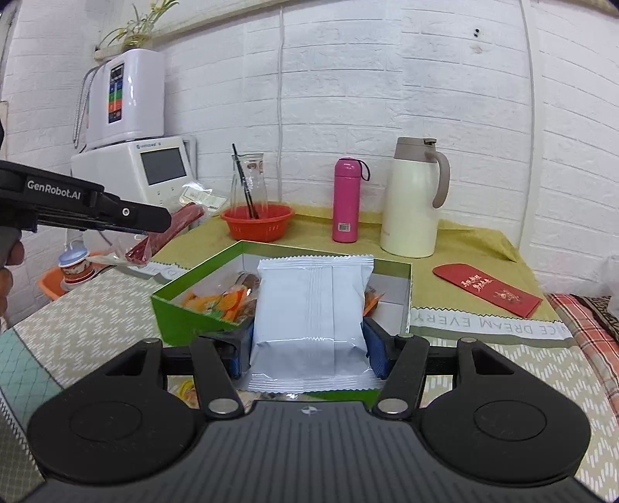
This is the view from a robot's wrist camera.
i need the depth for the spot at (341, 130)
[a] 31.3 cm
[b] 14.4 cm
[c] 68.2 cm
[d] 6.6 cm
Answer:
[c]
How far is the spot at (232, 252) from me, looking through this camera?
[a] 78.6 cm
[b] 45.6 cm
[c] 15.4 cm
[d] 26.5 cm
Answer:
[b]
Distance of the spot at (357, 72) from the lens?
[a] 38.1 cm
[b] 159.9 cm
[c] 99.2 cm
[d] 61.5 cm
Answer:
[d]
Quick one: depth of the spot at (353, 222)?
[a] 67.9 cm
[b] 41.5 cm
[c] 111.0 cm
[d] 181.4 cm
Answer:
[a]
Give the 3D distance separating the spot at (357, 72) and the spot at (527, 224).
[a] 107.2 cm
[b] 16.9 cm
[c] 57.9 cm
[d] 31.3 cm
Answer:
[c]
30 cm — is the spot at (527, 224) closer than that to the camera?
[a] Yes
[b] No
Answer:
[b]
